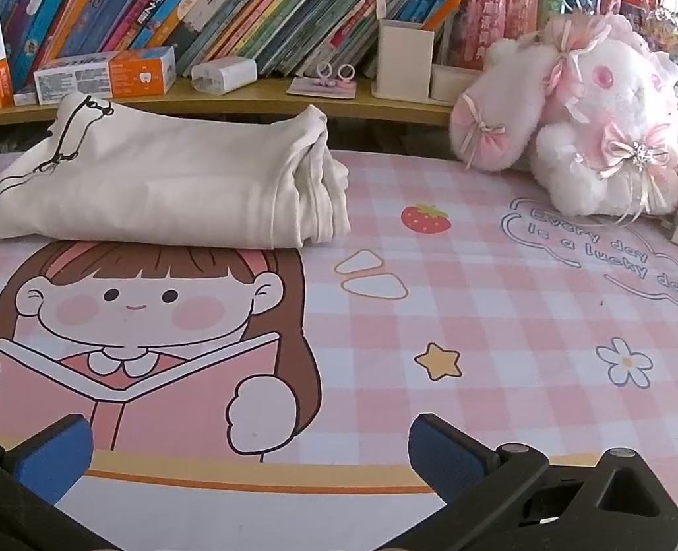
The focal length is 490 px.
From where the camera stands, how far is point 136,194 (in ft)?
0.944

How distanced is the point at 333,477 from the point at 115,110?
0.351 meters

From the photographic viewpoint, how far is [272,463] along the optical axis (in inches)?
7.88

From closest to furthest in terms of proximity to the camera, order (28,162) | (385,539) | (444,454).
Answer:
1. (444,454)
2. (385,539)
3. (28,162)

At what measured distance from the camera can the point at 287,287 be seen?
0.292 metres

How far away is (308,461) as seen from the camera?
8.00 inches

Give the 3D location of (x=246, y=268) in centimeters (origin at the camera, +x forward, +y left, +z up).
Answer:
(30.3, 5.7, 0.5)

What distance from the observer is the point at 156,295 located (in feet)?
0.907

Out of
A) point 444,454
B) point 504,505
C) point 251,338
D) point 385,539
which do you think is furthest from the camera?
point 251,338

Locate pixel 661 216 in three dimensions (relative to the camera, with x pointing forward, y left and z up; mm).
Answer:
(391, -307, 57)

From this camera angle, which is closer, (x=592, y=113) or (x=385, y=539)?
(x=385, y=539)

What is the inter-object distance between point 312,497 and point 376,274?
0.154m

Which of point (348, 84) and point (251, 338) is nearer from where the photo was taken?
point (251, 338)

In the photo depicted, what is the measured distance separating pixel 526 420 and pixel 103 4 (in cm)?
53.3

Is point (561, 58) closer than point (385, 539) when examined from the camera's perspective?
No

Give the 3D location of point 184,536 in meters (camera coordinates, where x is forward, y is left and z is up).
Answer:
(0.166, 0.057, -0.102)

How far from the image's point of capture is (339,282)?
29.9 centimetres

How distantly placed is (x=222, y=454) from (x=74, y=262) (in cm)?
17.9

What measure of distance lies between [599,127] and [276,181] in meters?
0.269

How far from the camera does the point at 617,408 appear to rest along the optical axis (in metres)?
0.239

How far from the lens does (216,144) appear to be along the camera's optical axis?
35.8 centimetres

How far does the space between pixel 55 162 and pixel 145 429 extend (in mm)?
248

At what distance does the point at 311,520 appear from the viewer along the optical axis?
0.595 feet
